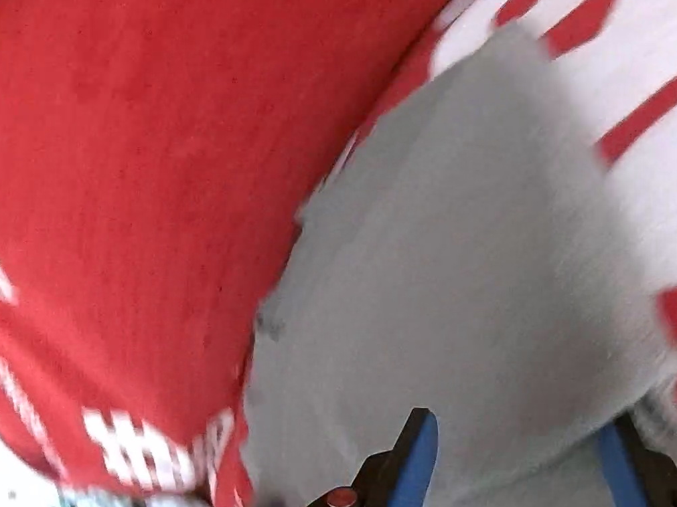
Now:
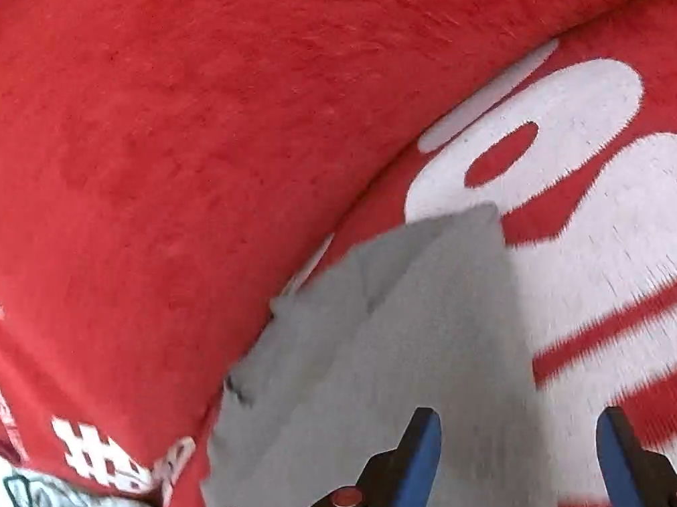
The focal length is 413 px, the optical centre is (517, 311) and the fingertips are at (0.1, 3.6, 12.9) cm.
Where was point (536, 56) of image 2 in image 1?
out of view
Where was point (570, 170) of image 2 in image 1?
out of view
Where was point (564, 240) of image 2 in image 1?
[607, 35]
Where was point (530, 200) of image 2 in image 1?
[565, 16]
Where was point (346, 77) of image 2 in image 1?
out of view
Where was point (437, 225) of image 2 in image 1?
[472, 63]
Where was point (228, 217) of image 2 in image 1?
[247, 99]
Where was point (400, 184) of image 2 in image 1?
[427, 53]
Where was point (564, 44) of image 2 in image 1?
out of view
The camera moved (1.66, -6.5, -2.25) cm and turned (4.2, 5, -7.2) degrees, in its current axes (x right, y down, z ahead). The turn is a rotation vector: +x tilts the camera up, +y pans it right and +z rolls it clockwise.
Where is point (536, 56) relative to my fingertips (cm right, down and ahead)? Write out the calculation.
Same point in image 1: out of view, so can't triangulate
Depth: about 19.4 cm
Right of the camera: about 1.0 cm
Down from the camera: about -13.9 cm
From the fingertips = (right, down, depth) - fingertips = (1.0, -13.9, 19.4) - (0.1, 3.6, 12.9) = (0.9, -17.5, 6.5) cm
Between the fingers? no
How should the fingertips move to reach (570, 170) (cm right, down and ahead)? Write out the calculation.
Same point in image 1: out of view, so can't triangulate
Depth: about 17.4 cm
Right of the camera: about 2.4 cm
Down from the camera: about -6.2 cm
From the fingertips = (right, down, depth) - fingertips = (2.4, -6.2, 17.4) - (0.1, 3.6, 12.9) = (2.3, -9.8, 4.5) cm
Between the fingers? no
